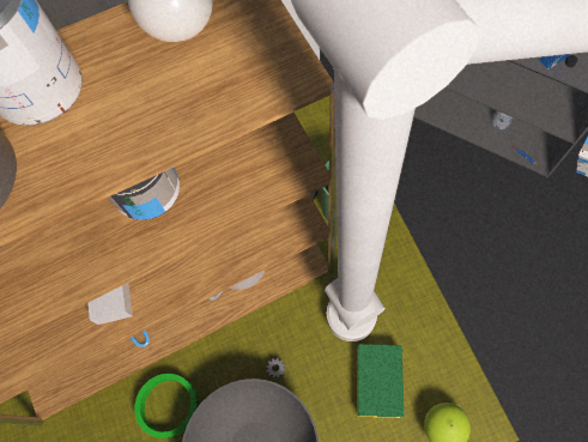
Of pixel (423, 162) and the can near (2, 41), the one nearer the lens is the can near (2, 41).
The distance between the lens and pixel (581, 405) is 172 cm.
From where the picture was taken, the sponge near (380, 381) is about 89 cm away.
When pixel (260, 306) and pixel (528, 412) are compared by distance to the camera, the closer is pixel (260, 306).
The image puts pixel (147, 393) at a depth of 93 cm.
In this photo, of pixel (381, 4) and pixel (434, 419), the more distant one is pixel (434, 419).
